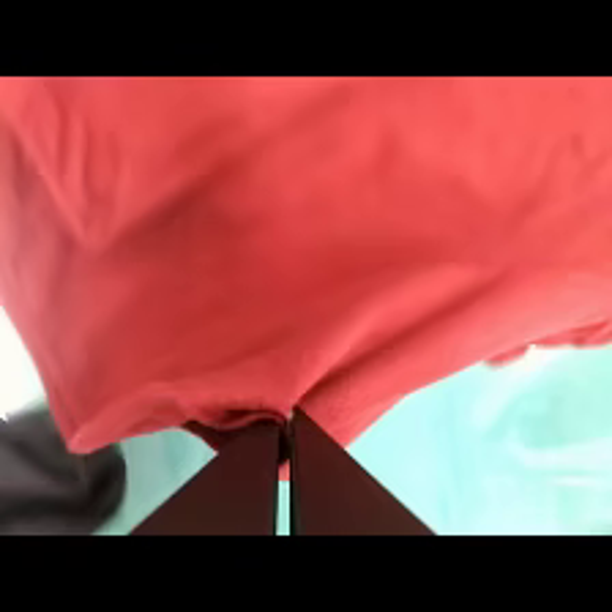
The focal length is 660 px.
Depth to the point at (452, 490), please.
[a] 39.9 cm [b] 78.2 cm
[a] 39.9 cm

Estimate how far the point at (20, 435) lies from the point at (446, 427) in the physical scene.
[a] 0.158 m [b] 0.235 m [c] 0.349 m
[b] 0.235 m

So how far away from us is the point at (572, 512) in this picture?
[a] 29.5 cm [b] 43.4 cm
[b] 43.4 cm

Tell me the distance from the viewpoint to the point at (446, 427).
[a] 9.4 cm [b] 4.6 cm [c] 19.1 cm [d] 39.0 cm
[d] 39.0 cm

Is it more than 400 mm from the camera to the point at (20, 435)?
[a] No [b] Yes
[a] No

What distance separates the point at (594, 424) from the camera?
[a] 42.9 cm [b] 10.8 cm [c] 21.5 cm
[a] 42.9 cm

